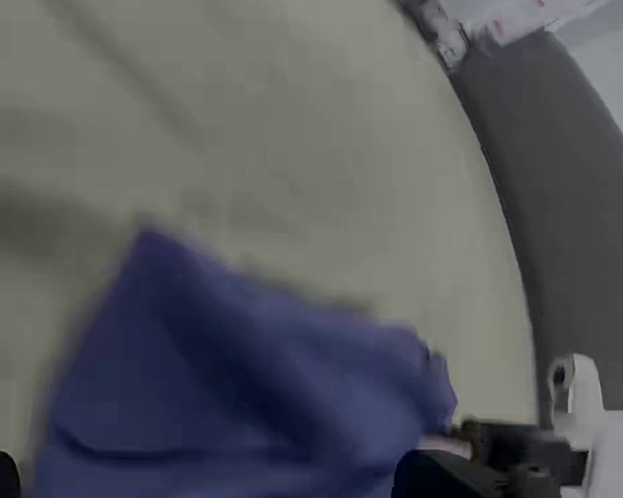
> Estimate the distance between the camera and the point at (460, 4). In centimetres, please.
661.0 cm
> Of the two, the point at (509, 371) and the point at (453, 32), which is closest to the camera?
the point at (509, 371)
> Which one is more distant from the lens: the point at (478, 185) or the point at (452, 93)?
the point at (452, 93)
